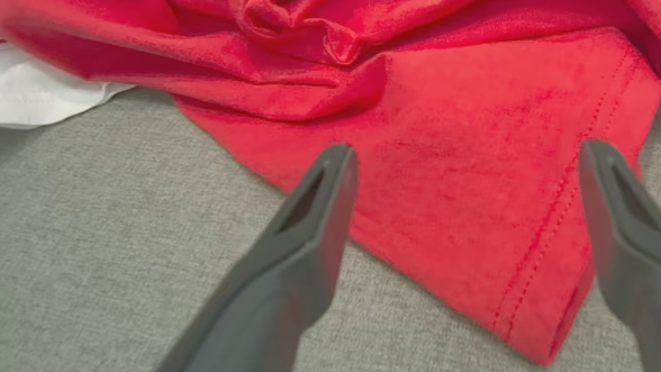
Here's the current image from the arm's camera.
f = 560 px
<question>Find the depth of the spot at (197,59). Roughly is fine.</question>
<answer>0.24 metres</answer>
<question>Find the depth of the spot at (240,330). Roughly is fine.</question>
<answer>0.08 metres</answer>
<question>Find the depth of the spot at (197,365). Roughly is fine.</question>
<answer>0.07 metres</answer>
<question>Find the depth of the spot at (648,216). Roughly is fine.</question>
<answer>0.08 metres</answer>
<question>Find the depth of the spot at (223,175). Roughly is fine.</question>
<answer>0.23 metres</answer>
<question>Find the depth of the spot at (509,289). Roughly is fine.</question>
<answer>0.16 metres</answer>
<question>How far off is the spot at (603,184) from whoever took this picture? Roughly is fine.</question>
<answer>0.09 metres</answer>
